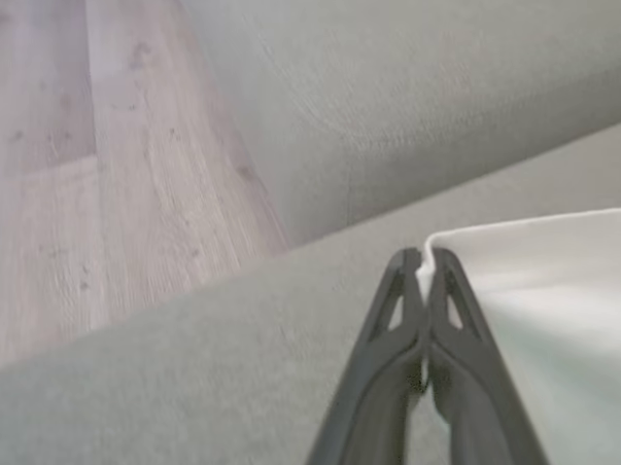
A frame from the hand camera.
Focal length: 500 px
Taking the spot at 131,460 as the reference, the spot at 408,63 is farther away by 23 cm.
The spot at 183,121 appears at a camera distance of 109 cm.
Measured point to point, the spot at 586,30 and the spot at 202,105 are 83 cm apart.
Ranking the spot at 586,30 and the spot at 202,105 by depth, the farther comes out as the spot at 202,105.
The camera is separated from the spot at 522,7 by 49 cm.
The camera is separated from the spot at 149,128 by 109 cm.
Going straight from the spot at 131,460 to the spot at 149,128 covers 95 cm.
